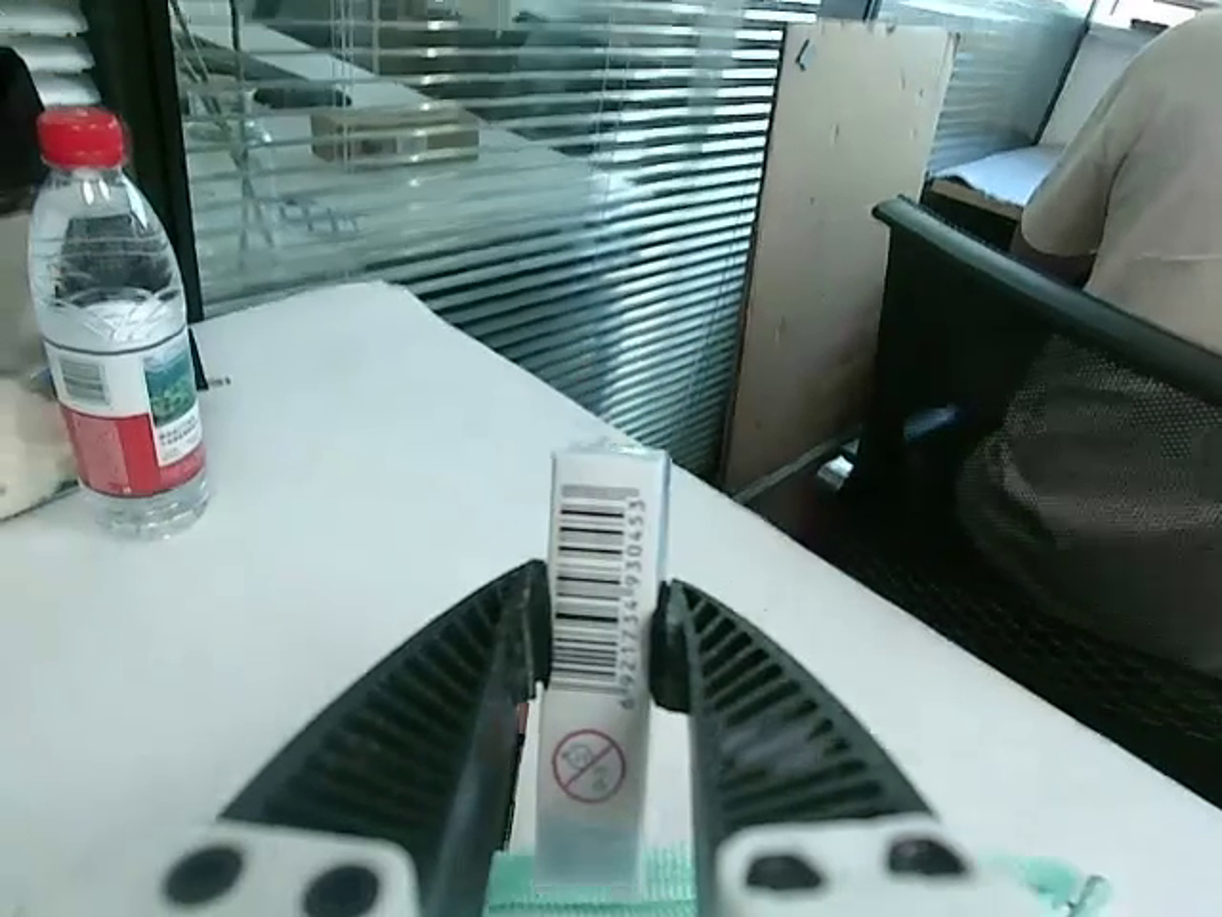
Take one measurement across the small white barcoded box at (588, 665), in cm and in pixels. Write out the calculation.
Real size ≈ 1.6 cm
Opposite edges: (552, 664), (647, 669)
Size in the image = √((647 - 552)² + (669 - 664)²) = 95 px
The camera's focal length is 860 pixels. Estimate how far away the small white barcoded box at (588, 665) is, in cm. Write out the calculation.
Distance = focal length · real size / size in the image = 860 · 1.6 / 95 = 14.5 cm
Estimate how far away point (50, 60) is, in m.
0.524
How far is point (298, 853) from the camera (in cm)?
7.8
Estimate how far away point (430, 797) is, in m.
0.090
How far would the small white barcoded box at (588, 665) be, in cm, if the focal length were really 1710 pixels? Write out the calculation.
Distance = focal length · real size / size in the image = 1710 · 1.6 / 95 = 28.8 cm
